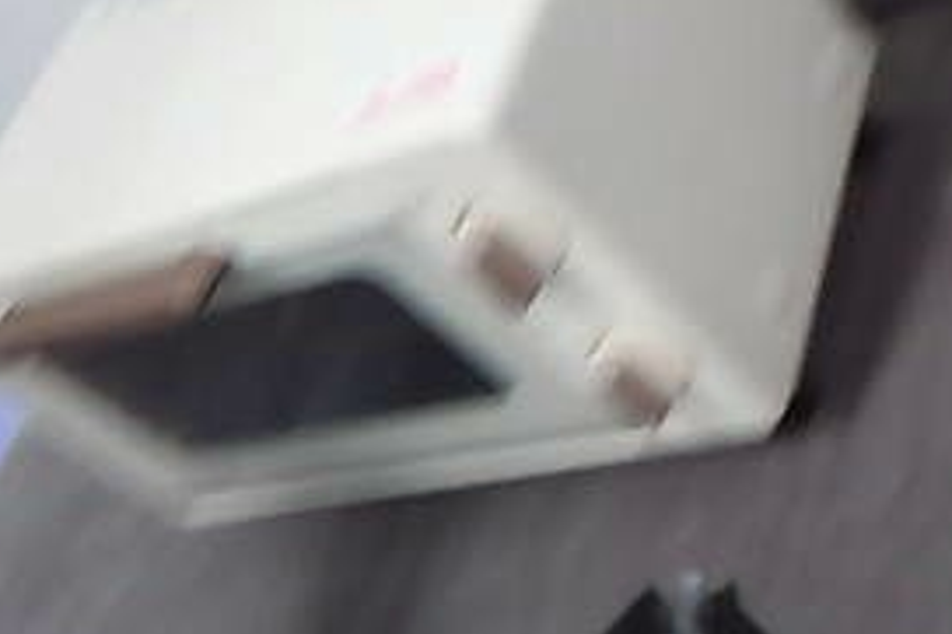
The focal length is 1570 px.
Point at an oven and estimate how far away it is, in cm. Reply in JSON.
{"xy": [428, 152], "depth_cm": 49.0}
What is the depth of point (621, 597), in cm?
61.9
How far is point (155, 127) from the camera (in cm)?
63.3
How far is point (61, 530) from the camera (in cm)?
91.5
